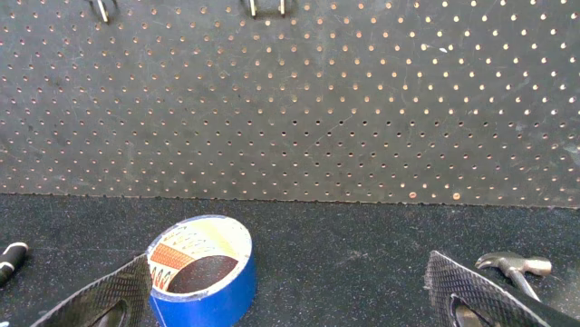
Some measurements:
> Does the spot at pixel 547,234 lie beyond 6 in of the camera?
yep
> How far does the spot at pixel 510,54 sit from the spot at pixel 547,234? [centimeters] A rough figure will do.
roughly 19 cm
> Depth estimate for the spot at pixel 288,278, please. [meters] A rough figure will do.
roughly 0.28 m
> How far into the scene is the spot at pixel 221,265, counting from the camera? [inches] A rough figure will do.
roughly 11 in
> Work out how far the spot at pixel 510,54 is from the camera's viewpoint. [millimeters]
roughly 279 mm
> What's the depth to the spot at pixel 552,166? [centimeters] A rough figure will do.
roughly 32 cm
